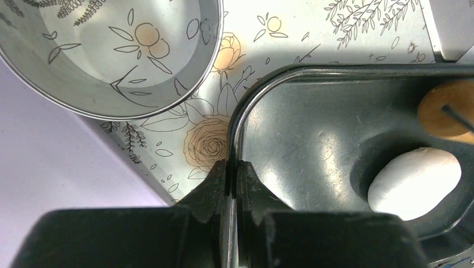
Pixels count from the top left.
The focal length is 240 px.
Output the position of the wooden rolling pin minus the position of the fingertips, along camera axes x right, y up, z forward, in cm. 14.5, 4.1, 1.4
